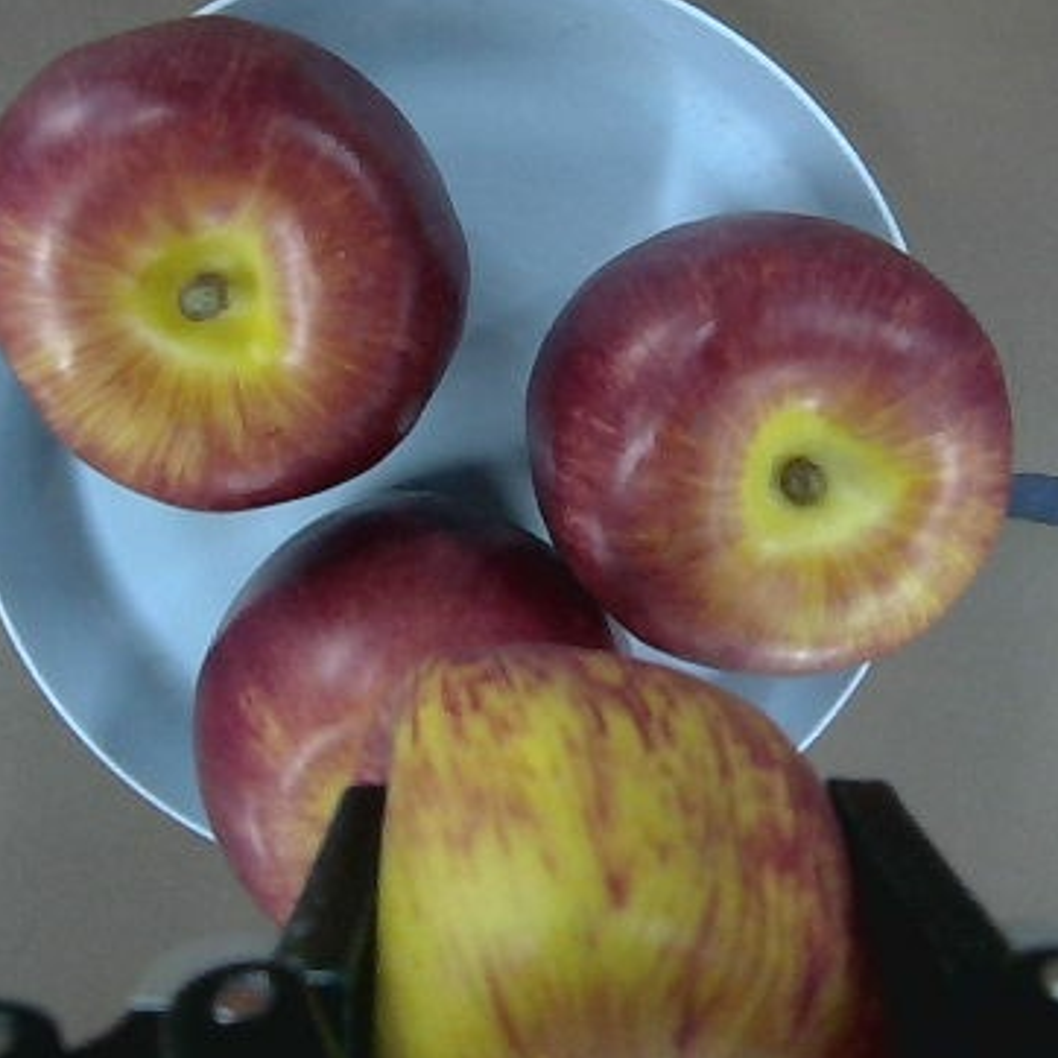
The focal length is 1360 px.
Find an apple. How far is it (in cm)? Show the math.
Location: (220, 261)
Edges: (130, 33), (306, 492)
Size in the image = √((306 - 130)² + (492 - 33)²) = 492 px
Physical size ≈ 7.3 cm
Depth = focal length · physical size / size in the image = 1360 · 7.3 / 492 = 20.2 cm
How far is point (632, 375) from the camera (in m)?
0.21
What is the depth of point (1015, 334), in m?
0.27
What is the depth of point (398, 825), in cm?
13.3
